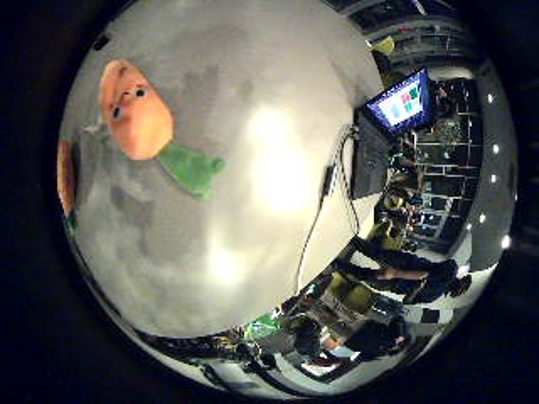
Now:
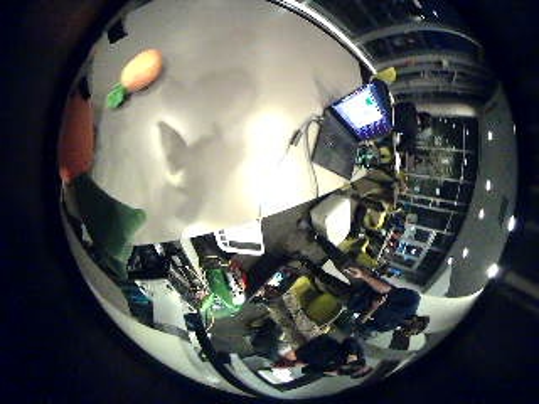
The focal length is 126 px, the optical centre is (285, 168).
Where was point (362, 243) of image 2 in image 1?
[386, 227]
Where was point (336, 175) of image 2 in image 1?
[373, 196]
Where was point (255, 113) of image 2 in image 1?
[251, 172]
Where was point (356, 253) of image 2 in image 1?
[381, 238]
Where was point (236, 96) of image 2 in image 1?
[198, 152]
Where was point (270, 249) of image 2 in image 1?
hidden
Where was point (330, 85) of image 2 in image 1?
[351, 70]
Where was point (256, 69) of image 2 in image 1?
[229, 68]
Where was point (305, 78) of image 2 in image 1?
[321, 65]
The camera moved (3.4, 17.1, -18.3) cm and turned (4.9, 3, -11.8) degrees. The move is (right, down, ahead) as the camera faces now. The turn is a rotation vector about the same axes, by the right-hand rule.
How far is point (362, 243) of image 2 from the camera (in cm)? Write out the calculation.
In image 1: (386, 227)
Lens distortion: too large to triangulate
Estimated depth ≈ 199.3 cm
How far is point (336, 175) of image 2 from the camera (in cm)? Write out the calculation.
In image 1: (373, 196)
Lens distortion: too large to triangulate
Estimated depth ≈ 61.6 cm
